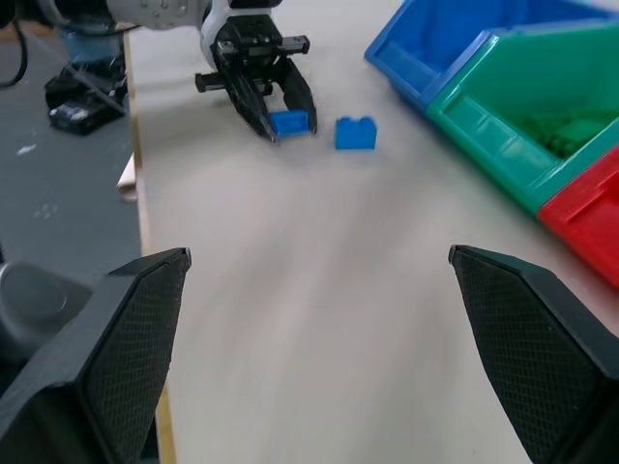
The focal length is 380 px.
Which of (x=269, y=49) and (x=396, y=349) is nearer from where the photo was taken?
(x=396, y=349)

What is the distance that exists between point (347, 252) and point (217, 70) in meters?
0.208

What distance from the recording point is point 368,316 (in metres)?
0.187

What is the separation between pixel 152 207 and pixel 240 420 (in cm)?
14.9

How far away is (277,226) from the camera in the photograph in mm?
233

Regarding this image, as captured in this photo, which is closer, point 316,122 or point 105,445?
point 105,445

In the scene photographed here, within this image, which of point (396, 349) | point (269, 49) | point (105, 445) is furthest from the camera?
point (269, 49)

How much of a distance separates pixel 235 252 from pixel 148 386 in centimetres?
14.5

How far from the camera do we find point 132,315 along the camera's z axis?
0.226 feet

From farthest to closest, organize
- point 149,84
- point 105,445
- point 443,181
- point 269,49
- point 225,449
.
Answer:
point 149,84 > point 269,49 > point 443,181 > point 225,449 > point 105,445

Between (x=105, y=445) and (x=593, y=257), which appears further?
(x=593, y=257)

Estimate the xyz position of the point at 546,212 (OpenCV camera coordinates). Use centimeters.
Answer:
(12.8, -1.0, 19.9)

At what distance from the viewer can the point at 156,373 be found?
0.078m

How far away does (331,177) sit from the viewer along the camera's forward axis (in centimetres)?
26.8

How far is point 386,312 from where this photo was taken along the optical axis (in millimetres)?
189

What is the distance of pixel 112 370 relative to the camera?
6.1 cm

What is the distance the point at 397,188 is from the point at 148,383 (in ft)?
0.704

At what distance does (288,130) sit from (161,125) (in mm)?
112

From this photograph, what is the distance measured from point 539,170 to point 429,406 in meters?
0.143

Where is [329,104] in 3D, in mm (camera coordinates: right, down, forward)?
(23, -114, 346)

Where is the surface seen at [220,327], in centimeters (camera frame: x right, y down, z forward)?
(-4.0, 4.6, 18.3)

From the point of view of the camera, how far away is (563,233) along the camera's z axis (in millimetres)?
194

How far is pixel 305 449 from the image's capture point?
0.473 ft
